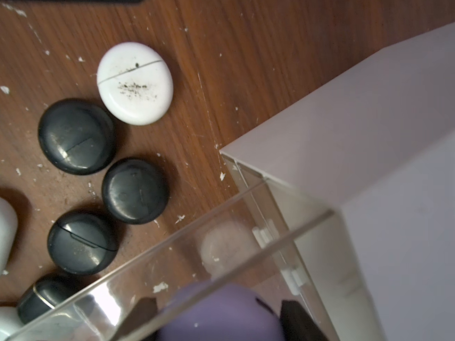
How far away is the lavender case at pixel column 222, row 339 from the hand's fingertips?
0.7 inches

